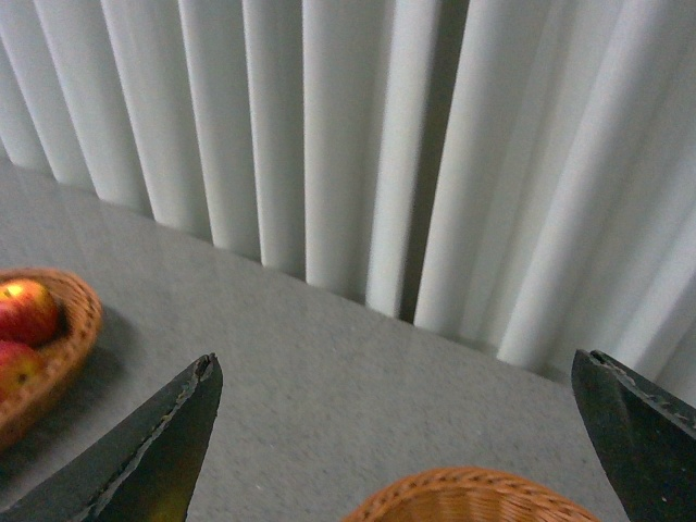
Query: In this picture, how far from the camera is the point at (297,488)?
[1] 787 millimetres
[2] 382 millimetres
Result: 2
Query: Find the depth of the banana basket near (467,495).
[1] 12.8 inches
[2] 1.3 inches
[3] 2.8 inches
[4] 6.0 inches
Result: 1
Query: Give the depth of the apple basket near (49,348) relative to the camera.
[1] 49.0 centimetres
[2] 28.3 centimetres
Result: 1
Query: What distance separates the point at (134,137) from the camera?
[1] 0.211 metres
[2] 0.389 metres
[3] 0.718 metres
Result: 3
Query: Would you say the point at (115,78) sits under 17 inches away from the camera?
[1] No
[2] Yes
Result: 1
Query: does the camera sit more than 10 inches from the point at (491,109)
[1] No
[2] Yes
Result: 2
